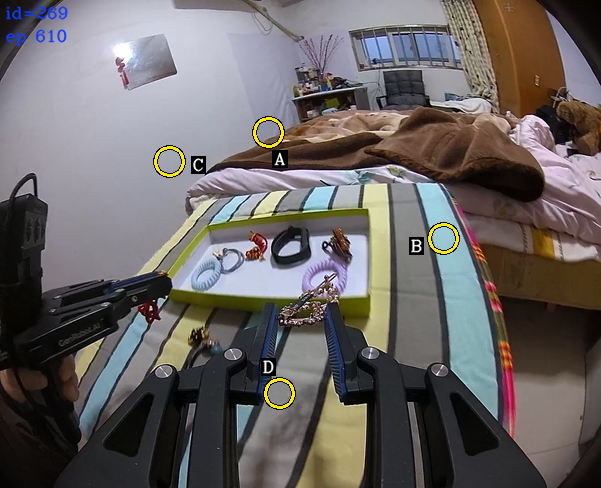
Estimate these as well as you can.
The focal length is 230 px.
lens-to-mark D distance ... 0.17 metres
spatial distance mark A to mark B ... 2.08 metres
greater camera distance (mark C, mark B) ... mark C
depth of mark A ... 1.96 metres
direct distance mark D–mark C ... 1.51 metres
